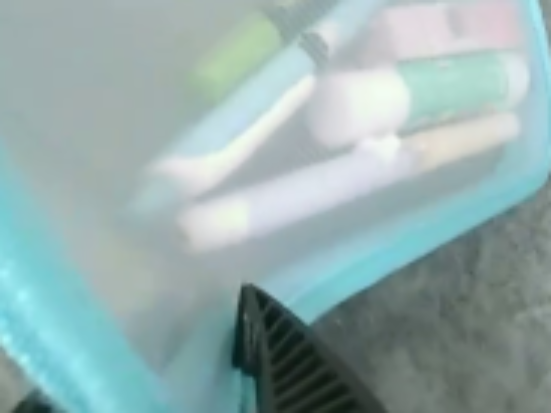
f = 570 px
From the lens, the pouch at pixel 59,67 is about 14 centimetres away.
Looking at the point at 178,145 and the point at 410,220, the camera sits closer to the point at 178,145.
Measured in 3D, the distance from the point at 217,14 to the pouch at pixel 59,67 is 5 centimetres.
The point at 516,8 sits 21 centimetres from the camera.
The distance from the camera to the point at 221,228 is 16 centimetres.
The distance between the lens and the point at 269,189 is 16 centimetres.
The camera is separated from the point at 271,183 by 16 centimetres.
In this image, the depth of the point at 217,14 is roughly 16 centimetres.
